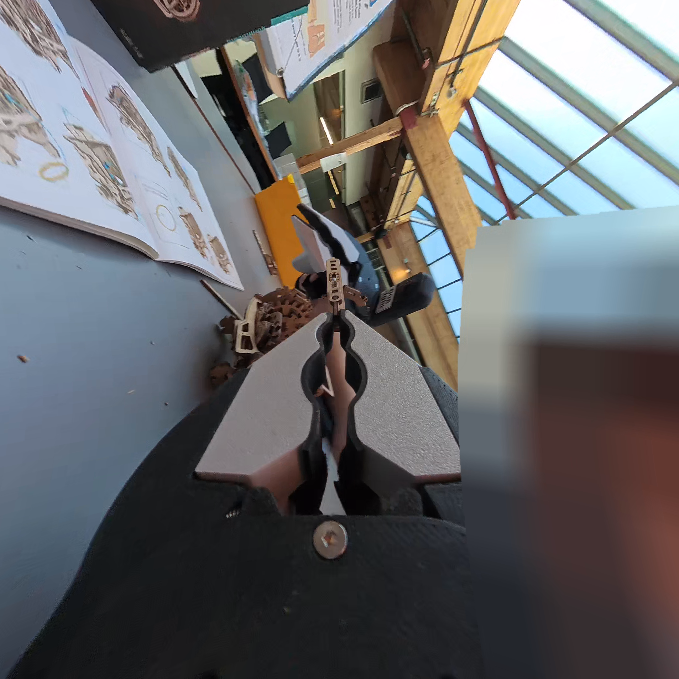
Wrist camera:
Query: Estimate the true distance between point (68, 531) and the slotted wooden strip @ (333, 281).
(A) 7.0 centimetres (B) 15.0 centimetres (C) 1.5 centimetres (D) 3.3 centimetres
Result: B
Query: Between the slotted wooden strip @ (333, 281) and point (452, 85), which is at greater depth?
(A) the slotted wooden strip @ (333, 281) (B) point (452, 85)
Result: B
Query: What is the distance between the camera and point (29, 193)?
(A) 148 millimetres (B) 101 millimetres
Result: B
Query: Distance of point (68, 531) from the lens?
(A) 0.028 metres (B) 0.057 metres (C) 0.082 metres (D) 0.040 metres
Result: C
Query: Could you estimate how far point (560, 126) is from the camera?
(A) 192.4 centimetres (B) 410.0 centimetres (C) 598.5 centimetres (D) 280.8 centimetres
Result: B
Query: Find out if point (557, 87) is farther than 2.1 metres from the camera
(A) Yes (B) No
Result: A
